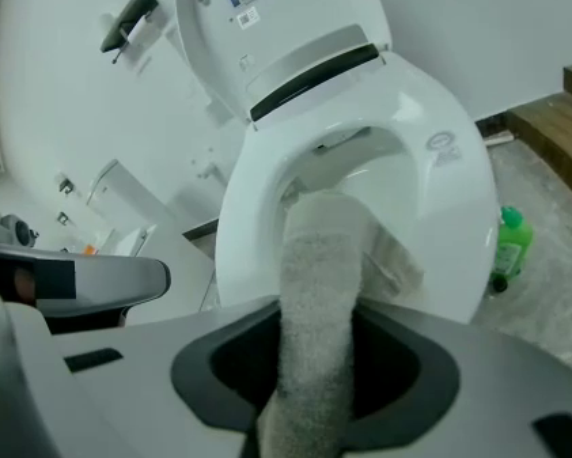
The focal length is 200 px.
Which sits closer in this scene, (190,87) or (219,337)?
(219,337)

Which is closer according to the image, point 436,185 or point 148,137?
point 436,185

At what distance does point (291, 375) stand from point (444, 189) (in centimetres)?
16.3

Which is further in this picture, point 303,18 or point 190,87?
point 190,87

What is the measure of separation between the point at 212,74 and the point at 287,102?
0.221 metres

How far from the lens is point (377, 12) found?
238mm

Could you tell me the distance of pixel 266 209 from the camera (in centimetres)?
29.0

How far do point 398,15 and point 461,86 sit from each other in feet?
1.076

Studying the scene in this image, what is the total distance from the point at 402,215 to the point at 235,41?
565 mm

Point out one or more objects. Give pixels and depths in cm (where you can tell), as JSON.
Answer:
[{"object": "seat", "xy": [444, 182], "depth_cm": 13.3}, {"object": "green bottle", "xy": [511, 242]}, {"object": "cloth", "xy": [322, 276], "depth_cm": 8.8}]

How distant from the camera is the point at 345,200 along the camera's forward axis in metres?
0.098

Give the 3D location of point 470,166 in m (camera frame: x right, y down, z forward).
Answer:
(0.145, -0.046, 0.118)

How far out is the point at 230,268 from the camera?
0.239 m

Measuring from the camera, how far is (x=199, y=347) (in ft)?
0.195

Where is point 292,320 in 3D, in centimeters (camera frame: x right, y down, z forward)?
(0.2, 4.2, 9.2)

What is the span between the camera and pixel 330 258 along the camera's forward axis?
88 millimetres

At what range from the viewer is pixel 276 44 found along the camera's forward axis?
357mm

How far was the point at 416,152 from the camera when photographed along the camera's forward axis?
0.172m
